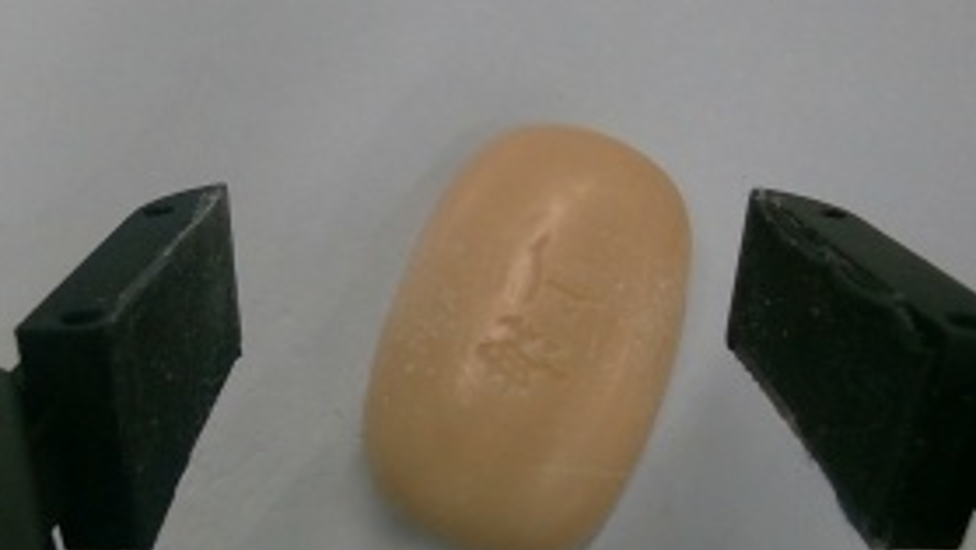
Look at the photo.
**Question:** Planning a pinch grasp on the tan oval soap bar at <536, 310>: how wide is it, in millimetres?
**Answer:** ~57 mm

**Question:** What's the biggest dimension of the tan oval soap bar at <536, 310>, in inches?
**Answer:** ~3.6 in

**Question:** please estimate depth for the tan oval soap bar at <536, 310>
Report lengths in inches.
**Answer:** ~6.0 in

